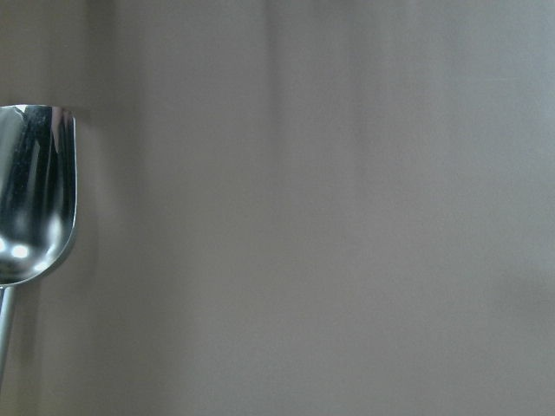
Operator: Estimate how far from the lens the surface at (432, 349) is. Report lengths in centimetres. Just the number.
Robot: 34.3
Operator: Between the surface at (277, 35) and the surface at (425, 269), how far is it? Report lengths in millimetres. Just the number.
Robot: 237
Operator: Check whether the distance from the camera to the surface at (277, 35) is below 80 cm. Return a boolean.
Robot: True
